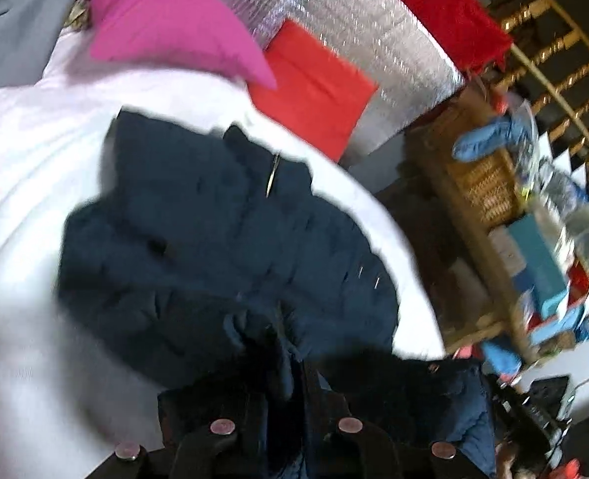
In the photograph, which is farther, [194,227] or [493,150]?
[493,150]

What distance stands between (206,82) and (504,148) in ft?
2.76

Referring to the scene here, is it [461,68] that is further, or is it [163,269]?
[461,68]

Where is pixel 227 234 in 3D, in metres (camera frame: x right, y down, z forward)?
(-0.073, -0.006, 0.329)

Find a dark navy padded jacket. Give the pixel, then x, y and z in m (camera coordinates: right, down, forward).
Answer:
[206, 246], at (-0.089, 0.006, 0.303)

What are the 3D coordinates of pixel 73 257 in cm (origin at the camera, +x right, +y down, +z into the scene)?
(-18.9, 0.8, 21.2)

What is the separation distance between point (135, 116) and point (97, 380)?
0.31m

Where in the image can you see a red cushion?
(310, 88)

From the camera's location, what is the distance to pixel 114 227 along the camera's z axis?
0.26 m

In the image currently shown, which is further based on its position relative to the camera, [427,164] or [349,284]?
[427,164]

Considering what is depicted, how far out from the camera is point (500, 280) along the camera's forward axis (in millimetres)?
712

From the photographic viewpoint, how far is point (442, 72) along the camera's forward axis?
37.71 inches

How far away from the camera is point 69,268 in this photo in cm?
20.5

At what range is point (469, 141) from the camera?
797 millimetres

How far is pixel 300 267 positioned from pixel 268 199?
105mm

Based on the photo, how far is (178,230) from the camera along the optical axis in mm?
290

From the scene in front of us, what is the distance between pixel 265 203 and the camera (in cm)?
39.6

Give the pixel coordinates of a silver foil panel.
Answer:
(355, 23)

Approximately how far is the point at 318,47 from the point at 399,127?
18.65 inches

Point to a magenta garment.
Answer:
(162, 23)

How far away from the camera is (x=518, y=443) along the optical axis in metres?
0.24
